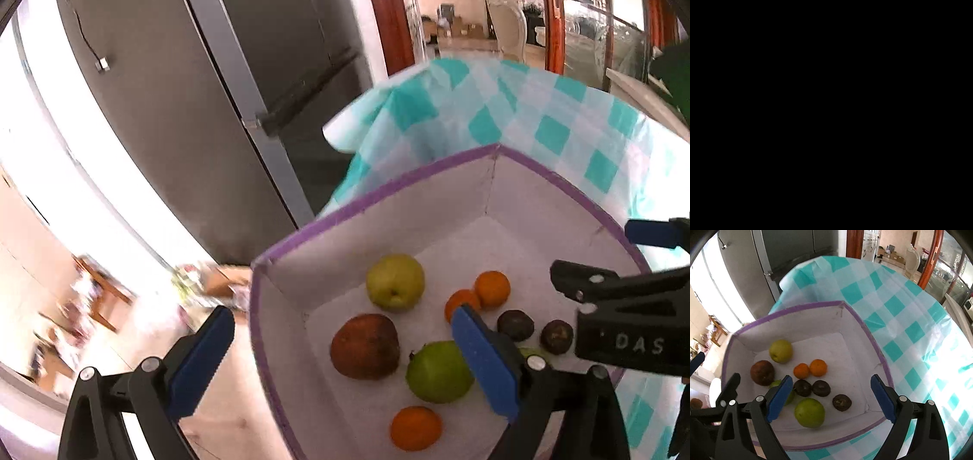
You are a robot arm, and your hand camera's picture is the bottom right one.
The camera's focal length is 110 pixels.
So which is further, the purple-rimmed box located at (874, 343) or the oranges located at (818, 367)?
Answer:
oranges
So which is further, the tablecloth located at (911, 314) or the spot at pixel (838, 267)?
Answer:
tablecloth located at (911, 314)
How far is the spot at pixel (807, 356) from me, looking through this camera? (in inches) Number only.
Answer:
11.4
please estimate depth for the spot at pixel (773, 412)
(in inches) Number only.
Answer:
2.5
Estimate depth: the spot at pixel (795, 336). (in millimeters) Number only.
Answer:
294
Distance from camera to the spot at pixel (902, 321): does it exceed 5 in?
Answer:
yes
